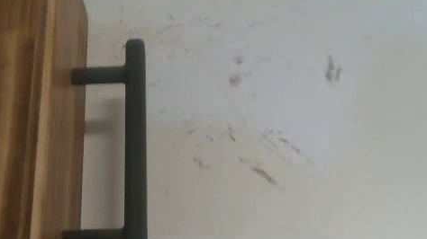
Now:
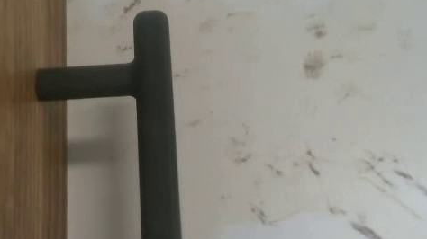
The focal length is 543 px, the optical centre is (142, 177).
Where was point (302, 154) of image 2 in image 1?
[226, 129]
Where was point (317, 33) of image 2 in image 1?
[238, 61]
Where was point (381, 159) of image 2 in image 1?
[271, 132]
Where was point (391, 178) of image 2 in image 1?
[276, 142]
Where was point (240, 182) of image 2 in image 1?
[189, 145]
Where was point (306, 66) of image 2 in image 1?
[230, 80]
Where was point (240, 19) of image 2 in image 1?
[192, 52]
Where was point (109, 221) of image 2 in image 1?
[109, 167]
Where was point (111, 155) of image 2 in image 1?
[111, 130]
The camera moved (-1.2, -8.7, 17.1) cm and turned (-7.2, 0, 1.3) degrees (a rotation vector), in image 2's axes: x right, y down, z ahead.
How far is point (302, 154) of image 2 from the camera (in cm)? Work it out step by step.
In image 1: (226, 129)
Lens distortion: small
Without the rotation = (226, 129) rotated by (7.2, 0, -1.3) degrees = (226, 57)
Shift in y = 57 − 154 = -97 px
Pixels from centre = 57 − 177 = -120 px
Depth = (focal length × move down − pixels from centre × move ahead) ÷ shift = (543 × (-8.7) − (-120) × 17.1) ÷ (-97) = (-4724.1 − (-2052)) ÷ (-97) = -2672.1 ÷ (-97) = 27.5 cm
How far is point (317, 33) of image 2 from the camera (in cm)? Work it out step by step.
In image 1: (238, 61)
Lens distortion: small
Without the rotation = (238, 61) rotated by (7.2, 0, -1.3) degrees = (238, -15)
Shift in x = 238 − 317 = -79 px
Pixels from centre = 238 − 142 = 96 px
Depth = (focal length × move right − pixels from centre × move ahead) ÷ shift = (543 × (-1.2) − 96 × 17.1) ÷ (-79) = (-651.6 − 1641.6) ÷ (-79) = -2293.2 ÷ (-79) = 29.0 cm
